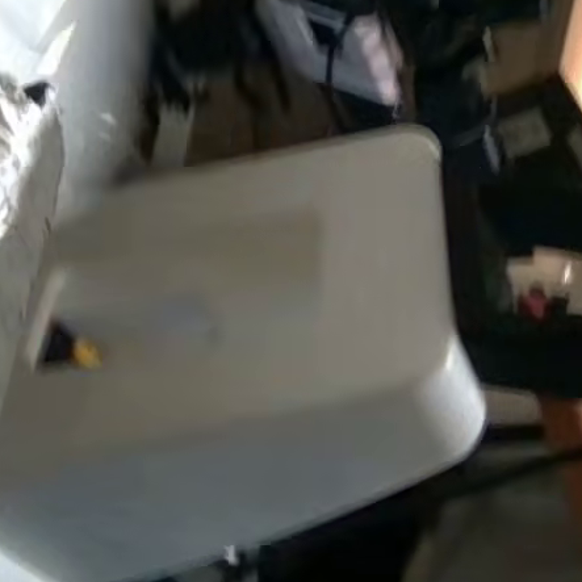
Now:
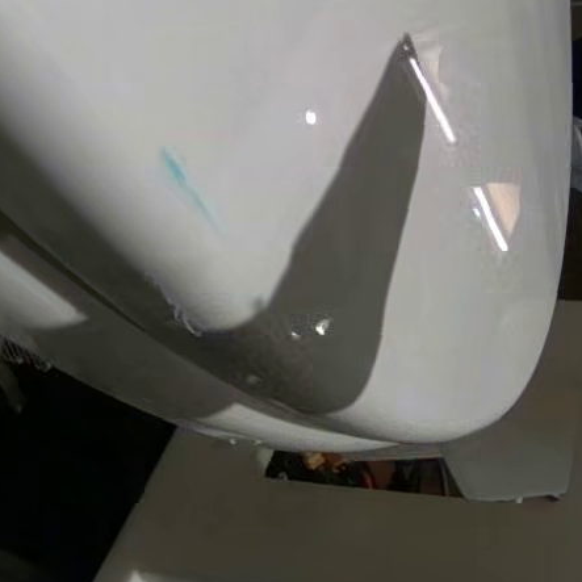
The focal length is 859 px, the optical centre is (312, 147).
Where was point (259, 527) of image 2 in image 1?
[28, 418]
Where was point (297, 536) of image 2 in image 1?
[67, 415]
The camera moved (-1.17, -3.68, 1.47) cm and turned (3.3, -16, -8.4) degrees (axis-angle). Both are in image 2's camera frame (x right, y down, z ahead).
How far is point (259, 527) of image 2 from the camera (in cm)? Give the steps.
Same point in image 1: (28, 418)
Lens distortion: small
Without the rotation = (28, 418) rotated by (-3.3, 16, 8.4) degrees = (236, 431)
Parallax in y = 431 − 527 = -96 px
Pixels from centre = 431 − 147 = 284 px
Depth = (focal length × move down − pixels from centre × move ahead) / parallax = (859 × (-3.68) − 284 × 1.47) / (-96) = (-3161.12 − 417.48) / (-96) = -3578.6 / (-96) = 37.3 cm
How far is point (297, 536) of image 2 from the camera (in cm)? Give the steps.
Same point in image 1: (67, 415)
Lens distortion: small
Without the rotation = (67, 415) rotated by (-3.3, 16, 8.4) degrees = (272, 436)
Parallax in y = 436 − 536 = -100 px
Pixels from centre = 436 − 147 = 289 px
Depth = (focal length × move down − pixels from centre × move ahead) / parallax = (859 × (-3.68) − 289 × 1.47) / (-100) = (-3161.12 − 424.83) / (-100) = -3585.95 / (-100) = 35.9 cm
